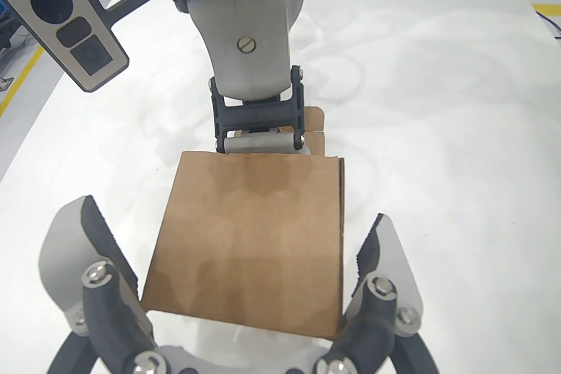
The brown cardboard carton has a width of 7.8 centimeters.
